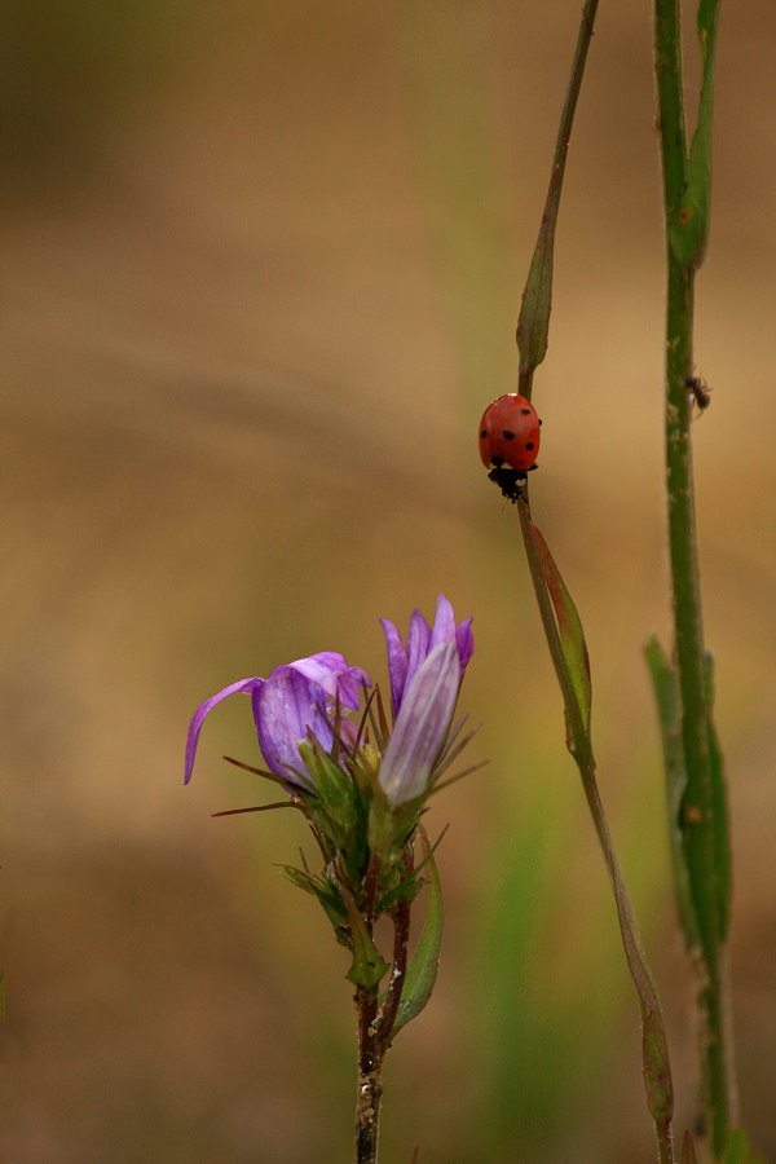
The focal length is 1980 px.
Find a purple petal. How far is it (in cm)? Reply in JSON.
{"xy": [420, 726], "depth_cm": 14.2}
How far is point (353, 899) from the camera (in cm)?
14.4
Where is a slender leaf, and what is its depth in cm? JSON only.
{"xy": [673, 775], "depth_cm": 16.5}
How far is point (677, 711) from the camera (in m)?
0.163
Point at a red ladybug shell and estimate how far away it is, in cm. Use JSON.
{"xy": [510, 433], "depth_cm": 14.7}
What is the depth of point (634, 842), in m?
0.220
